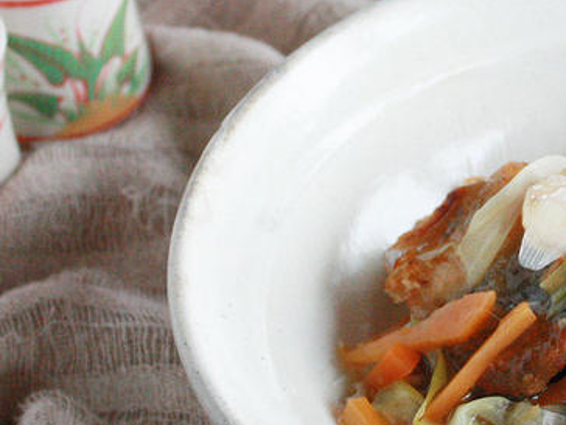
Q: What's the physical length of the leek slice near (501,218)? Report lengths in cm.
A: 3.6
